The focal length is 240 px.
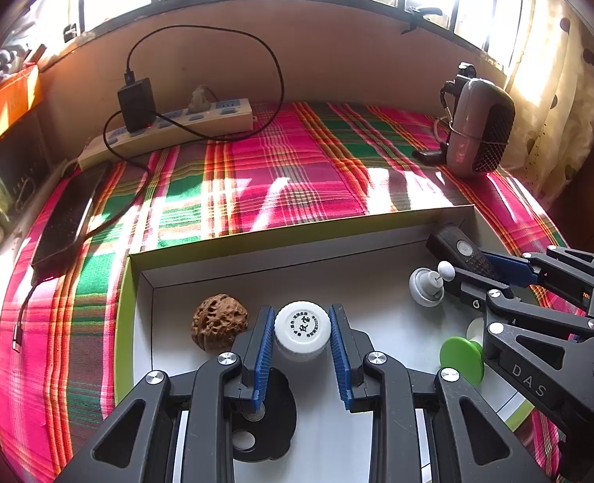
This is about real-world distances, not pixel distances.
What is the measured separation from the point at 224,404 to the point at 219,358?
0.020 metres

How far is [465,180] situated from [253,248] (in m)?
0.280

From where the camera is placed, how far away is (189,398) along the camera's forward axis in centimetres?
6.3

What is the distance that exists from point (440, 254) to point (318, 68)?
0.364 metres

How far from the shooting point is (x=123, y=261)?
14.6 centimetres

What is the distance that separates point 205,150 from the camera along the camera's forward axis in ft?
0.807

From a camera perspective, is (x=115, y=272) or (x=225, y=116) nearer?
(x=115, y=272)

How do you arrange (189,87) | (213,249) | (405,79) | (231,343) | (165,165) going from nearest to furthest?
(231,343)
(213,249)
(165,165)
(189,87)
(405,79)

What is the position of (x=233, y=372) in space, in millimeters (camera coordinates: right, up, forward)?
(-22, -44, 72)

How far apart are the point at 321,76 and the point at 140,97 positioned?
0.953 ft

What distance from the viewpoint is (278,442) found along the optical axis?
76 mm

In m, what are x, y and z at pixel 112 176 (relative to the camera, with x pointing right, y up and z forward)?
(-0.224, 0.081, 0.224)

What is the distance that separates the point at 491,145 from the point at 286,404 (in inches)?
12.77

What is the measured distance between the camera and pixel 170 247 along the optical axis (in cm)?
11.4

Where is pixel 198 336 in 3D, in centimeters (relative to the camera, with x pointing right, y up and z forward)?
(-4.6, -4.4, 10.0)

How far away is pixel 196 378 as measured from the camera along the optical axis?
0.065 m

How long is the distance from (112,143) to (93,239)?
0.159m

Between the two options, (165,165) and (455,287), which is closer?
(455,287)

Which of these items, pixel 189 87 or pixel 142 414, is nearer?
pixel 142 414

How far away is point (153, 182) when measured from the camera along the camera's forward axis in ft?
0.687

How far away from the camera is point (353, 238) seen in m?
0.145

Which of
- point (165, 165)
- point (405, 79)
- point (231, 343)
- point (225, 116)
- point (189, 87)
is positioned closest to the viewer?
point (231, 343)

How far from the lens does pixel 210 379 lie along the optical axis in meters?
0.065
